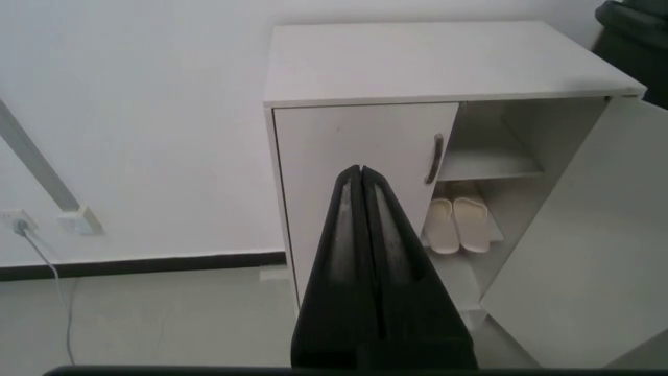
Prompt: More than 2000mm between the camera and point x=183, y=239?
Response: No

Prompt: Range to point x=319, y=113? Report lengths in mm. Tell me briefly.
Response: Point x=319, y=113 sits 489mm from the camera.

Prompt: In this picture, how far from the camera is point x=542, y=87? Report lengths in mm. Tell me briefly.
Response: Seen from the camera, point x=542, y=87 lies at a depth of 515mm.

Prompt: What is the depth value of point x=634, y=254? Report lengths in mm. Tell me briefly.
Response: Looking through the camera, point x=634, y=254 is about 608mm away.

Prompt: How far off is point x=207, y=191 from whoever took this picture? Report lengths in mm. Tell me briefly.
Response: Along the camera's viewing axis, point x=207, y=191 is 1018mm out.

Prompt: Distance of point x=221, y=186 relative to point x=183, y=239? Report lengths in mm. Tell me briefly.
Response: Straight-line distance, point x=183, y=239 to point x=221, y=186: 304mm.

